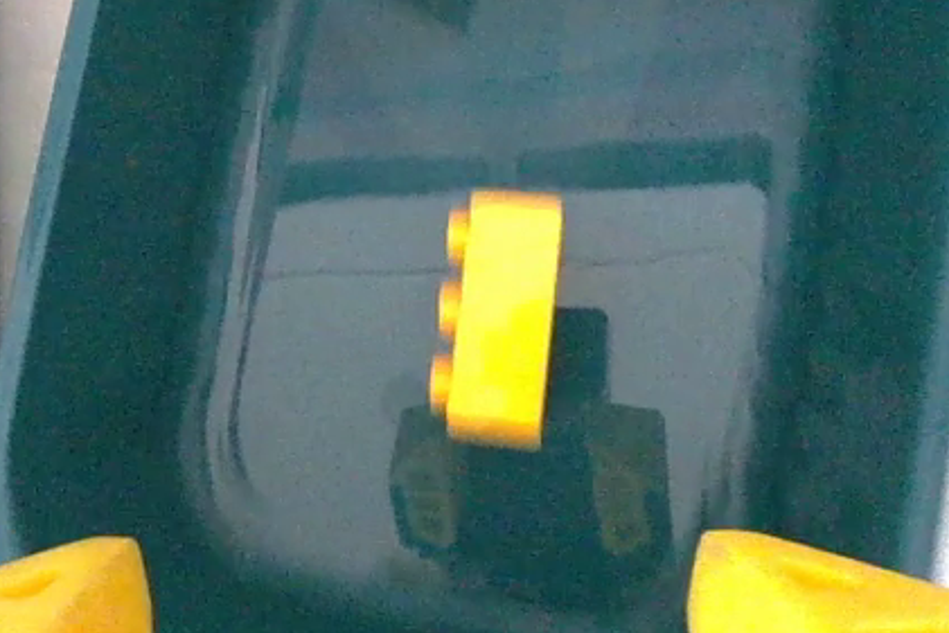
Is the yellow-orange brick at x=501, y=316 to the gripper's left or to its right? The side of the gripper that the yellow-orange brick at x=501, y=316 is on is the right.
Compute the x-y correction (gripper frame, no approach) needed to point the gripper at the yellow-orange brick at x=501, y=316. The sideways and vertical offset from the gripper's axis to the yellow-orange brick at x=501, y=316 is 1.9 centimetres right and 2.4 centimetres down.
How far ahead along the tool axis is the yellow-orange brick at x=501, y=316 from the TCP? For the fingertips to be even with the yellow-orange brick at x=501, y=316, the arm must advance 9.6 centimetres.
